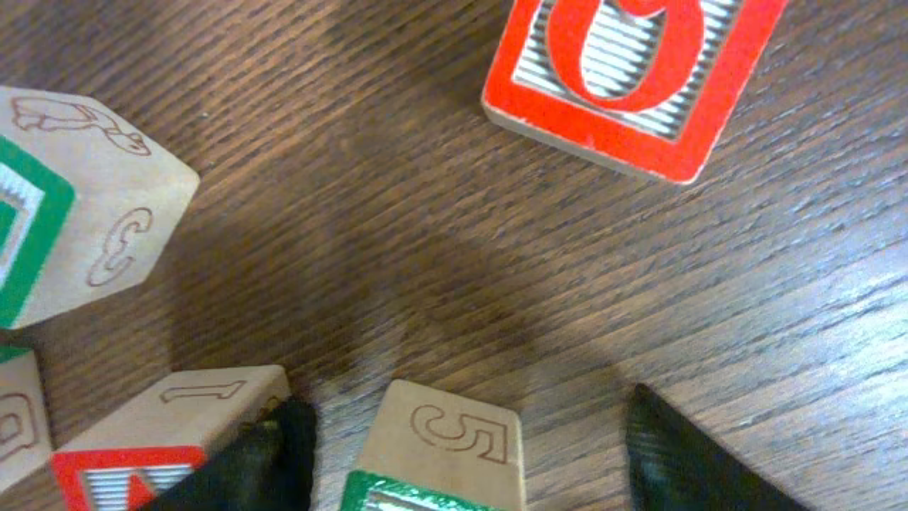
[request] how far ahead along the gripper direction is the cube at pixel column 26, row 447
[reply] 10 millimeters.
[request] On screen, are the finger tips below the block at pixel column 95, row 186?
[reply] Yes.
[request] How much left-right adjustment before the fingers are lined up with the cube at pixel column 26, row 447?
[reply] Left: 106 millimeters.
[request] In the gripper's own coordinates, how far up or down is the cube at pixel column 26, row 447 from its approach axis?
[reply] Down: 21 millimeters.
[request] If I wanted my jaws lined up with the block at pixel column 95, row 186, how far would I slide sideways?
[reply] Left: 59 millimeters.
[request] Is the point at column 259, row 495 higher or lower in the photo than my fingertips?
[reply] Lower.
